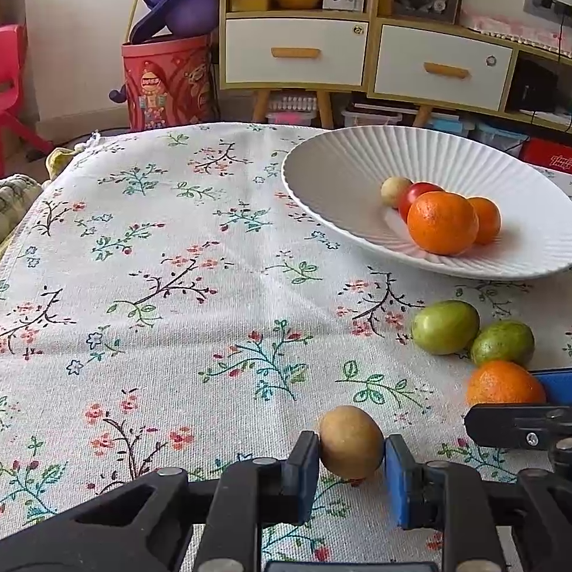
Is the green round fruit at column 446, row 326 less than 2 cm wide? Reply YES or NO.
NO
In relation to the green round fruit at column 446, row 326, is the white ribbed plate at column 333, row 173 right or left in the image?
Left
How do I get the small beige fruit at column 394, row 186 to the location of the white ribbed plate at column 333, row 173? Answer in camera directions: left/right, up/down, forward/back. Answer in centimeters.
Left 4.3 cm, up 1.3 cm, forward 0.6 cm
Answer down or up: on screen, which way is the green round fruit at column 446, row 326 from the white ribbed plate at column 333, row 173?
Down
